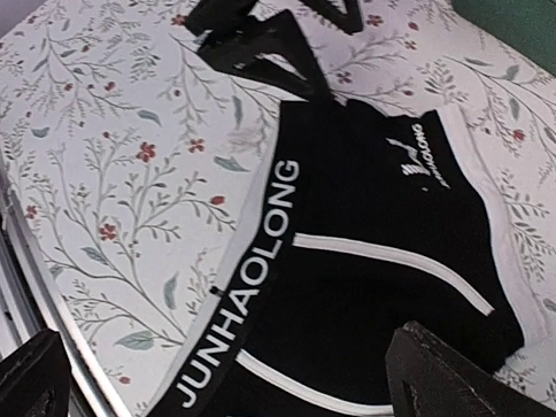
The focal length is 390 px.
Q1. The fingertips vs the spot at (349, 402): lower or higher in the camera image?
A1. higher

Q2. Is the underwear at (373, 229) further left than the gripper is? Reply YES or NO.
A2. NO

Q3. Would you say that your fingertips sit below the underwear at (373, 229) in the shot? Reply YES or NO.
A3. YES

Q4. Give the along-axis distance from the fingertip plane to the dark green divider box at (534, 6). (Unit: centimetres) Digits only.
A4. 20.1

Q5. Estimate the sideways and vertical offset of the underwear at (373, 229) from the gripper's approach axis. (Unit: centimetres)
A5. 10.3 right; 6.8 down

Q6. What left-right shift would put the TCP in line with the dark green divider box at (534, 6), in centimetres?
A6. 25.5 right

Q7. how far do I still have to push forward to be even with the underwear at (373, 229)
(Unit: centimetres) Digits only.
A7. 14.3

